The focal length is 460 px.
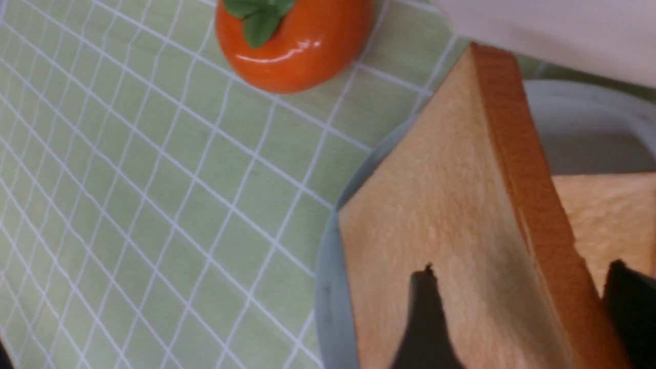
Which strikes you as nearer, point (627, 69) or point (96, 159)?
point (627, 69)

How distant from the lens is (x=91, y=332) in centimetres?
41.6

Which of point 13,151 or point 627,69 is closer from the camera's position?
point 627,69

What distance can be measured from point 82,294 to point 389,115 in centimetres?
34.3

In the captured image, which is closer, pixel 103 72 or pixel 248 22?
pixel 248 22

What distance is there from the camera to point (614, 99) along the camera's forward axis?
7.31 inches

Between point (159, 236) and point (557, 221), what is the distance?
328mm

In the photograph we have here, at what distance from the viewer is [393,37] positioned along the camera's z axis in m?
0.264

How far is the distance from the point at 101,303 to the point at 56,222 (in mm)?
122

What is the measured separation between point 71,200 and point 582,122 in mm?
456

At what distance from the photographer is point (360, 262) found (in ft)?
0.702

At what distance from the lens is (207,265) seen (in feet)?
1.106

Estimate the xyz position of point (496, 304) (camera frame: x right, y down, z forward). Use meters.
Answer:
(0.041, 0.029, 0.120)

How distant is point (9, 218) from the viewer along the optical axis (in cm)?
54.7

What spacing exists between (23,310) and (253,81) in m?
0.417

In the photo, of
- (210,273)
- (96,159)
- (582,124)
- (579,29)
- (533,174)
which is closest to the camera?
(533,174)

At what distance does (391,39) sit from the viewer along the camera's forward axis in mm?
265

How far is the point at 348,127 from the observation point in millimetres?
277

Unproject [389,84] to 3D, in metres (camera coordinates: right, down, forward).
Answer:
(0.029, -0.061, 0.263)

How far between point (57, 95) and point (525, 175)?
0.535 meters

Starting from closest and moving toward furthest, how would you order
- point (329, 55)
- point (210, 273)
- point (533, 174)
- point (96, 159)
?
1. point (533, 174)
2. point (329, 55)
3. point (210, 273)
4. point (96, 159)

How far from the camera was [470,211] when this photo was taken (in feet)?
0.435

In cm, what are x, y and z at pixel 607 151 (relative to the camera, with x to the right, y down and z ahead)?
(11.0, -1.7, 19.1)
